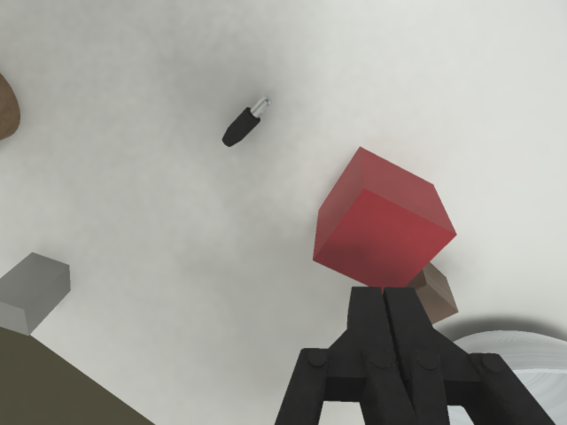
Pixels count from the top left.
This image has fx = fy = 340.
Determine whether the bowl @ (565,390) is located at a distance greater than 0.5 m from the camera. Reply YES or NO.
NO

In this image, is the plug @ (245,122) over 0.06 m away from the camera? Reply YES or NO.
YES

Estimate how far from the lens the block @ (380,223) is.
0.140 m

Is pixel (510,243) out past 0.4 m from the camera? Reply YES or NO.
NO

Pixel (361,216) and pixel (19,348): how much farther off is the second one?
1.737 m

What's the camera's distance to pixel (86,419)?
2.261 m

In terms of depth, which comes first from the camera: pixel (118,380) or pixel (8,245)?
pixel (8,245)

